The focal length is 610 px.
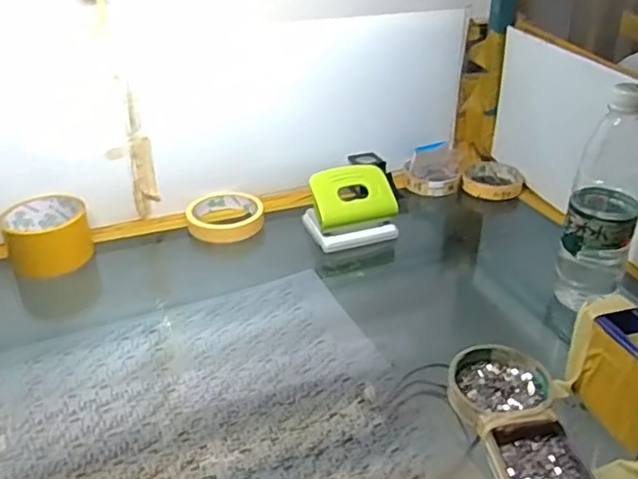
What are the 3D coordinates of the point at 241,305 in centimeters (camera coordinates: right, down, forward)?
(-7.9, 6.8, 64.0)

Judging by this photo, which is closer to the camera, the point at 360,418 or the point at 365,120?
the point at 360,418

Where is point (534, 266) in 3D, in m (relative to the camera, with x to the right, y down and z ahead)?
(0.324, 0.040, 0.902)

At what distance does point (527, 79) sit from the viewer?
834 millimetres

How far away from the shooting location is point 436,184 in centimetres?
85.0

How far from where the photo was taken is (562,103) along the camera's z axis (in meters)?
0.77

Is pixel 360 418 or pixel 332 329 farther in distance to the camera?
pixel 332 329

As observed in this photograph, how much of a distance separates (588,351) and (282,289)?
31.6 cm

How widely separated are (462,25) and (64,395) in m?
0.68

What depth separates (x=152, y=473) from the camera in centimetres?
46.2

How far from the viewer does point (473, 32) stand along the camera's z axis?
0.88 metres

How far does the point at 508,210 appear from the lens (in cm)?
89.7

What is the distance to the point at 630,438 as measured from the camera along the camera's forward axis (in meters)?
0.46

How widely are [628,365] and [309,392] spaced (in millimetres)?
254

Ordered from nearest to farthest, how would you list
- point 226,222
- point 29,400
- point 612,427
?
point 612,427, point 29,400, point 226,222

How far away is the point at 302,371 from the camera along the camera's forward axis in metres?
0.55

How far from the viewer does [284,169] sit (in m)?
1.00

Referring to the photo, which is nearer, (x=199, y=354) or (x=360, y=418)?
(x=360, y=418)

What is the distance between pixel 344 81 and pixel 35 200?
1.534ft

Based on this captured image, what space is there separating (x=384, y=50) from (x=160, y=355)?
564 millimetres

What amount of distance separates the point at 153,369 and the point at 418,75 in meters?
0.57

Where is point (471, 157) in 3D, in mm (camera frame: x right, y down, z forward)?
(249, -133, 976)

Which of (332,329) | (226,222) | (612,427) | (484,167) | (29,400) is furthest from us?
(484,167)
